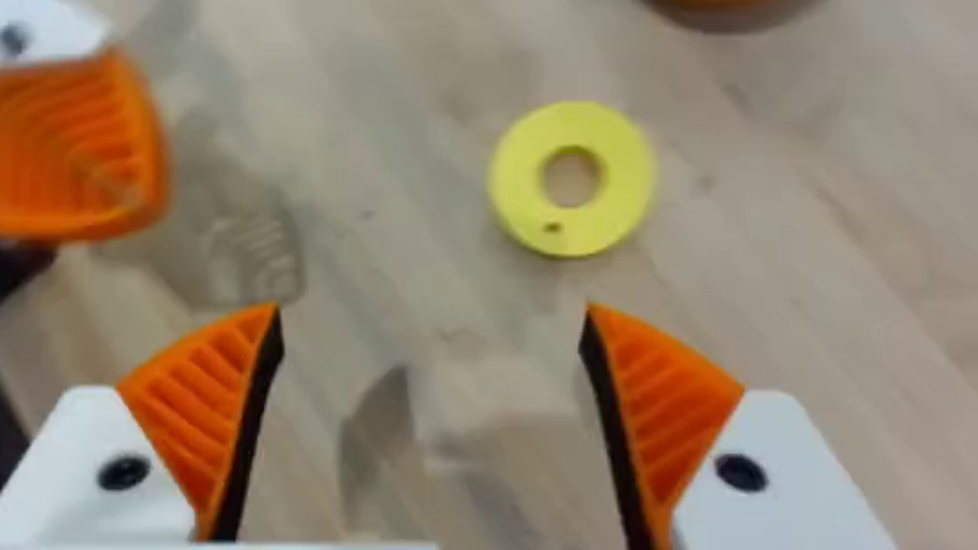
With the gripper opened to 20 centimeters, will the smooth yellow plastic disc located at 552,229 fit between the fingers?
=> Yes
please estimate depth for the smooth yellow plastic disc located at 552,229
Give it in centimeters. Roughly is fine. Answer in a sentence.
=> From where the picture was taken, the smooth yellow plastic disc located at 552,229 is about 36 centimeters away.
